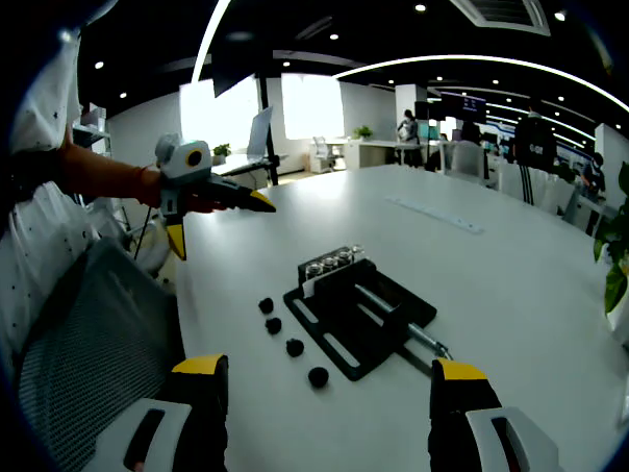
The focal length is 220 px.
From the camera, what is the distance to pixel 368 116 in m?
5.246

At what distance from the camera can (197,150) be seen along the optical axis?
25.7 cm

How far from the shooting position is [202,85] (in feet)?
10.274

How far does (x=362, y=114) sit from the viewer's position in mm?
5170

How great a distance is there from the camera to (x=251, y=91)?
366.8 centimetres

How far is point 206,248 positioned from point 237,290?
0.616ft

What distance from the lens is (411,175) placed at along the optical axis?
952mm

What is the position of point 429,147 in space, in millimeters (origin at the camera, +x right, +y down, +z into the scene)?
(2130, -1723, 3533)

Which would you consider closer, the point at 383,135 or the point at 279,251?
the point at 279,251

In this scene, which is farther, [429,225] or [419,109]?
[419,109]

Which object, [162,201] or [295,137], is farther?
[295,137]

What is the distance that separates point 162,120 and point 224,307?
4.447 meters

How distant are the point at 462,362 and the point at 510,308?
13.4 centimetres

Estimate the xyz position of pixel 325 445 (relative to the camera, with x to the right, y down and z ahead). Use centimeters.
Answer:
(0.6, 16.6, 11.7)

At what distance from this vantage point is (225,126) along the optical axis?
11.957ft

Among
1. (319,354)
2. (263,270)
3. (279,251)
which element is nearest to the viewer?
(319,354)

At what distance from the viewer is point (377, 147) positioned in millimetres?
3964

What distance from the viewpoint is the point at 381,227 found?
0.459 metres

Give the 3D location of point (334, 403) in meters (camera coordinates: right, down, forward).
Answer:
(0.016, 0.147, 0.154)

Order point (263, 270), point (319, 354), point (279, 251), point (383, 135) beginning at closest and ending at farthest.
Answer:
1. point (319, 354)
2. point (263, 270)
3. point (279, 251)
4. point (383, 135)

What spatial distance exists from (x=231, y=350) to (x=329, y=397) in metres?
0.122

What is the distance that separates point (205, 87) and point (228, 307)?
15.163 ft

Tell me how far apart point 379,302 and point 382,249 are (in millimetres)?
180
